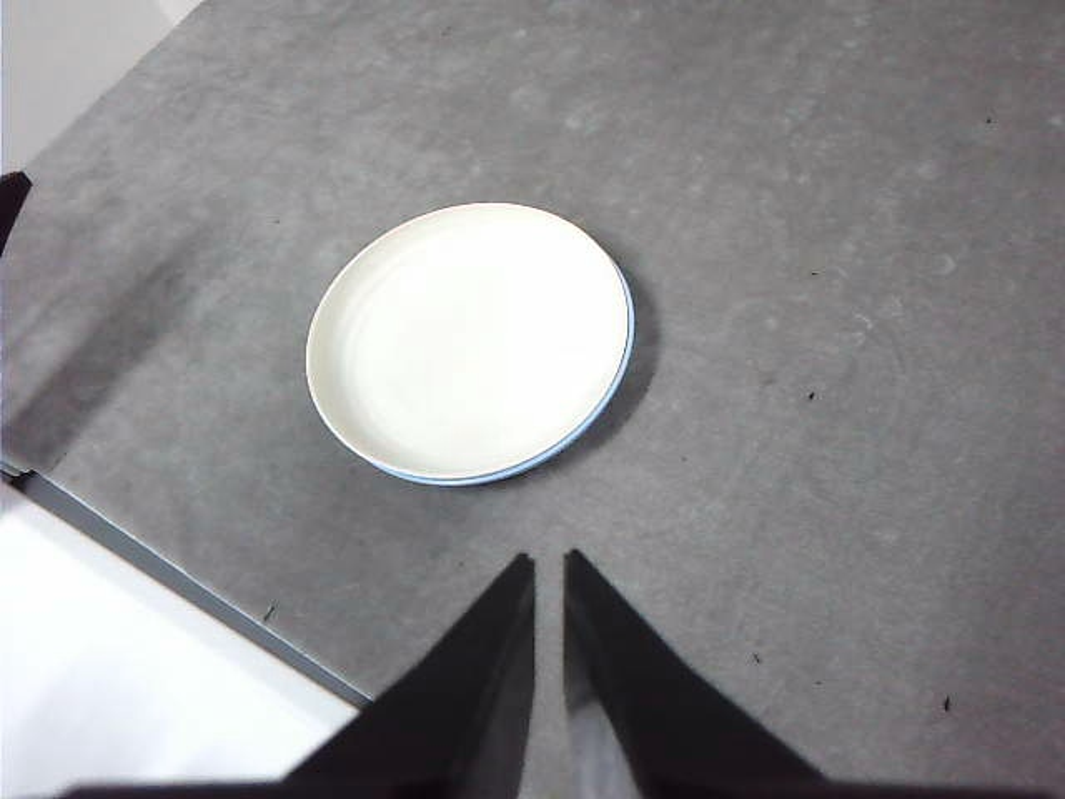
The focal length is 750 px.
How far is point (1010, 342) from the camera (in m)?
0.412
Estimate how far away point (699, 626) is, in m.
0.371
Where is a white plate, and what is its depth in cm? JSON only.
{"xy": [470, 338], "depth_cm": 48.7}
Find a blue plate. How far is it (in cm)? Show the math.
Position in the image: (624, 357)
Edge pixels: (322, 418), (619, 270)
Size in the image = √((619 − 322)² + (418 − 270)²) = 332 px
True size ≈ 20.3 cm
Distance = focal length × true size / size in the image = 750 × 20.3 / 332 = 45.9 cm
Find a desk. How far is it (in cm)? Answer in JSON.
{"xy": [832, 418], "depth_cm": 41.1}
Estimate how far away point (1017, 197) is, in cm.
45.8
